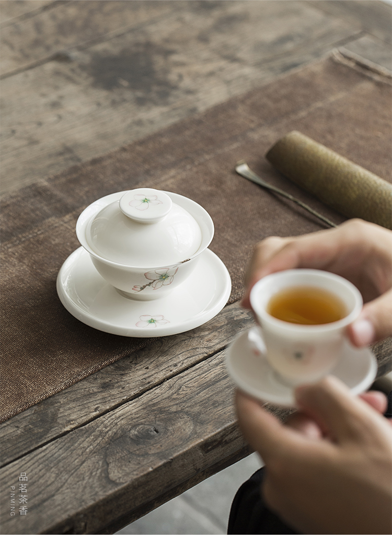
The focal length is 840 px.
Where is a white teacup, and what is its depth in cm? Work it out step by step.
Location: (303, 339)
Edge pixels: (298, 384), (308, 269)
Span in the image = sqrt((308 - 298)^2 + (384 - 269)^2) = 115 px
Actual span ≈ 6.2 cm
Depth = focal length * actual span / span in the image = 840 * 6.2 / 115 = 45.3 cm
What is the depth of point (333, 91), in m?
0.886
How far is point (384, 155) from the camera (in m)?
0.789
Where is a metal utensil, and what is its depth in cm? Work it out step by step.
Location: (260, 181)
Edge pixels: (236, 165), (335, 226)
Span in the image = sqrt((335 - 236)^2 + (226 - 165)^2) = 116 px
Actual span ≈ 10.6 cm
Depth = focal length * actual span / span in the image = 840 * 10.6 / 116 = 76.8 cm
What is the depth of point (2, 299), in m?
0.625
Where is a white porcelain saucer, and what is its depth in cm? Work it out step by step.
Location: (142, 313)
Edge pixels: (60, 299), (227, 300)
Span in the image = sqrt((227 - 60)^2 + (300 - 299)^2) = 167 px
Actual span ≈ 12.1 cm
Depth = focal length * actual span / span in the image = 840 * 12.1 / 167 = 60.9 cm
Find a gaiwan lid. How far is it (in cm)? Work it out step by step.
Location: (144, 230)
Edge pixels: (86, 229), (200, 231)
Span in the image = sqrt((200 - 86)^2 + (231 - 229)^2) = 114 px
Actual span ≈ 7.9 cm
Depth = focal length * actual span / span in the image = 840 * 7.9 / 114 = 58.2 cm
